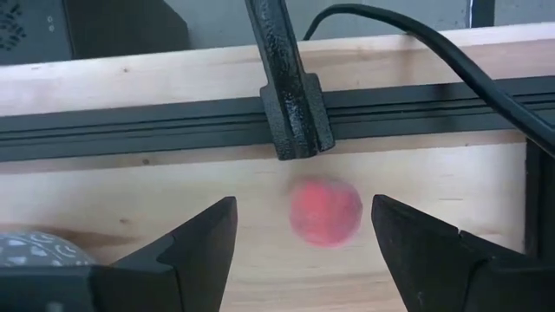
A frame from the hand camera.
open gripper how much for the small red ball? No need to be exact. Answer: I'd put it at 3 centimeters.
